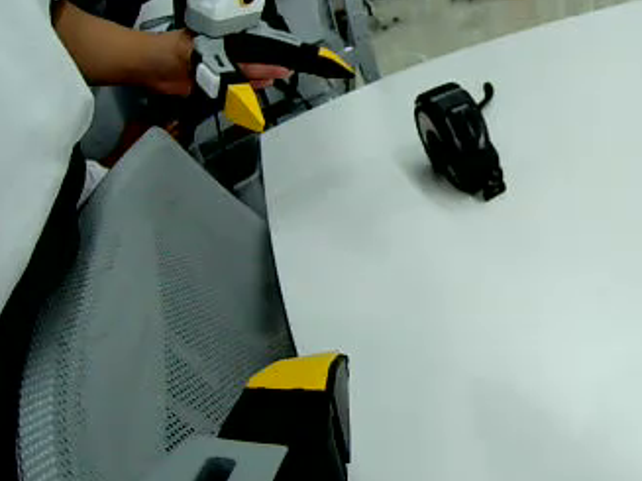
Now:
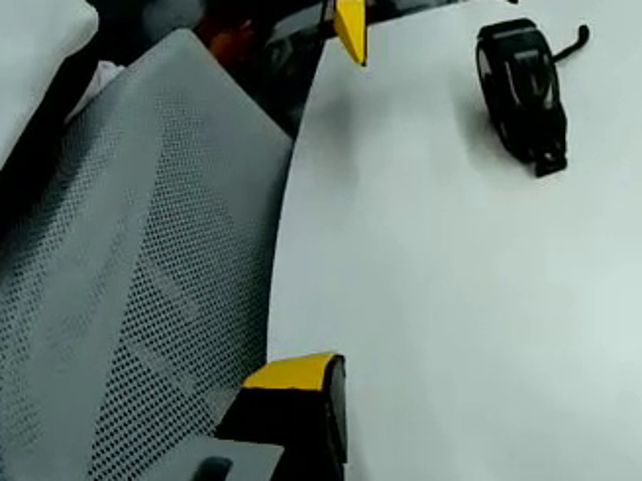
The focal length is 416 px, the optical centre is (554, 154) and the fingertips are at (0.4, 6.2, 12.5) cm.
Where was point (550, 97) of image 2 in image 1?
[482, 139]
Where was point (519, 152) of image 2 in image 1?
[466, 186]
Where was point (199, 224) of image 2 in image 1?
[206, 300]
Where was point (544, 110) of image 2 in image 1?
[479, 150]
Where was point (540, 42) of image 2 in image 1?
[467, 97]
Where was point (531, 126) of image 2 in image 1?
[471, 163]
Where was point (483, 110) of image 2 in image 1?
[426, 161]
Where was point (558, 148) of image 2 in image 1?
[497, 175]
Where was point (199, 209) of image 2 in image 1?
[203, 287]
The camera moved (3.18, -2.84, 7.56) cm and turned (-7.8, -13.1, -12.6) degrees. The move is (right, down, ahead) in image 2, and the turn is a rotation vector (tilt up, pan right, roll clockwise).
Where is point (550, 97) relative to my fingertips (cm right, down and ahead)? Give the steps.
Match in image 1: (482, 139)
Lens distortion: small
With the camera's turn undone = (482, 139) rotated by (7.8, 13.1, 12.6) degrees = (588, 77)
Disparity in x = 588 - 550 = 38 px
Pixels from centre = 588 - 554 = 34 px
Depth = (focal length * move right - pixels from centre * move ahead) / disparity = (416 * 3.18 - 34 * 7.56) / 38 = (1322.88 - 257.04) / 38 = 1065.84 / 38 = 28.0 cm
Right of the camera = (x - centre x) * depth / focal length = (550 - 554) * 28.0 / 416 = -0.3 cm
Down from the camera = (y - centre y) * depth / focal length = (97 - 154) * 28.0 / 416 = -3.8 cm
From the fingertips = (right, down, depth) - fingertips = (-0.3, -3.8, 28.0) - (0.4, 6.2, 12.5) = (-0.7, -10.0, 15.5) cm
Would the fingertips close on that exact spot? no
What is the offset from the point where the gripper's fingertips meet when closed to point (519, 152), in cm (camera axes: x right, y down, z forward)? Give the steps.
Match in image 1: (466, 186)
Lens distortion: small
With the camera's turn undone = (466, 186) rotated by (7.8, 13.1, 12.6) degrees = (563, 120)
Disparity in x = 563 - 519 = 44 px
Pixels from centre = 563 - 554 = 9 px
Depth = (focal length * move right - pixels from centre * move ahead) / disparity = (416 * 3.18 - 9 * 7.56) / 44 = (1322.88 - 68.04) / 44 = 1254.84 / 44 = 28.5 cm
Right of the camera = (x - centre x) * depth / focal length = (519 - 554) * 28.5 / 416 = -2.4 cm
Down from the camera = (y - centre y) * depth / focal length = (152 - 154) * 28.5 / 416 = -0.1 cm
From the fingertips = (right, down, depth) - fingertips = (-2.4, -0.1, 28.5) - (0.4, 6.2, 12.5) = (-2.8, -6.3, 16.0) cm
Would the fingertips close on that exact spot? no
